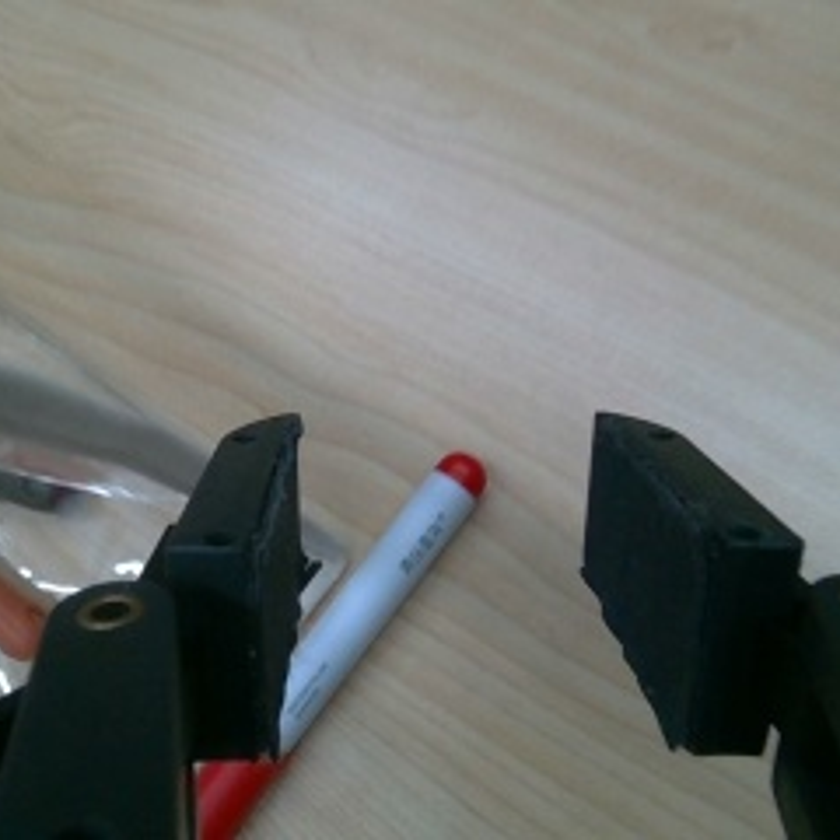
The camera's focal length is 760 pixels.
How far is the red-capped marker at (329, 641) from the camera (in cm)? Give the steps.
True size ≈ 1.4 cm
Edge pixels: (311, 628), (356, 661)
Apparent size = √((356 − 311)² + (661 − 628)²) = 56 px
Distance from the camera = focal length × true size ÷ apparent size = 760 × 1.4 ÷ 56 = 19.0 cm
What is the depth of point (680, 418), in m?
0.214
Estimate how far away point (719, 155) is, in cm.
24.0
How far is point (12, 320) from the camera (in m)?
0.264
